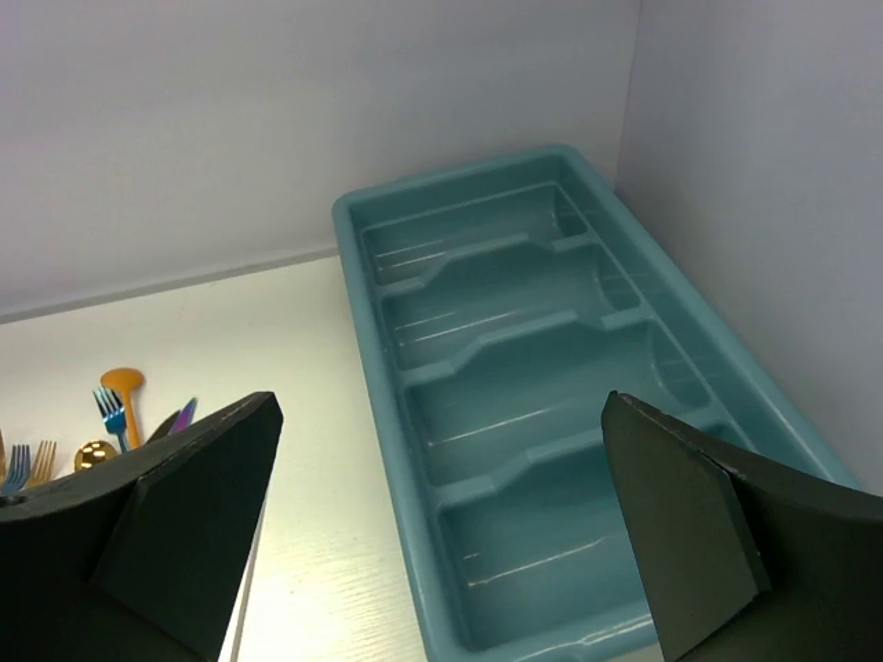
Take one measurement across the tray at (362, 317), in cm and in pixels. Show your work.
Physical size ≈ 30.2 cm
Edges: (379, 447), (758, 364)
Size in pixels = √((758 − 379)² + (447 − 364)²) = 388 px
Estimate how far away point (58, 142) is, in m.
0.59
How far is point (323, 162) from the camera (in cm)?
66.2
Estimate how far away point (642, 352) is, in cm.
52.5
